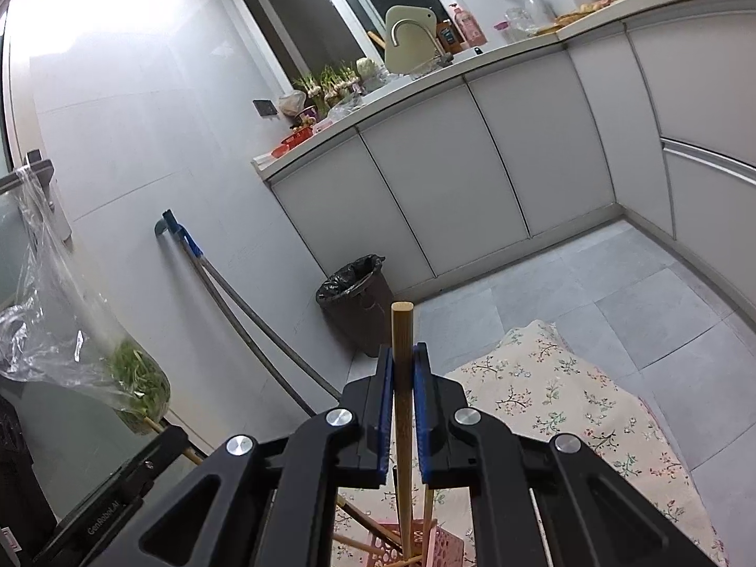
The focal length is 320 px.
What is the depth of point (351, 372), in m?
1.159
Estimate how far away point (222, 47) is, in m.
1.083
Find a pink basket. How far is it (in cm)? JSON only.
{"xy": [446, 548], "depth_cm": 24.5}
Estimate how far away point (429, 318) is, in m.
1.224
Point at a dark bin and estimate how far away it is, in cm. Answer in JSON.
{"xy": [356, 296], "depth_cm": 103.7}
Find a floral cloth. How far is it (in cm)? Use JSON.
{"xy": [533, 383], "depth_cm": 44.2}
